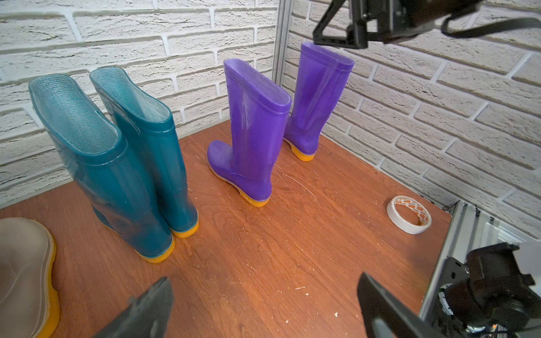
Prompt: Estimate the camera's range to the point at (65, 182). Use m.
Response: 0.481

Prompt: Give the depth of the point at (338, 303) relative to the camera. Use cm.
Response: 34.5

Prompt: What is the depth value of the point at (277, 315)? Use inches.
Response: 12.8

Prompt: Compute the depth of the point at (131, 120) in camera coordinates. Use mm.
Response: 225

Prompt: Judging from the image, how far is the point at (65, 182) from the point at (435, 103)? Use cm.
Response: 96.3

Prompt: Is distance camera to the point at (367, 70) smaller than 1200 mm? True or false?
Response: true

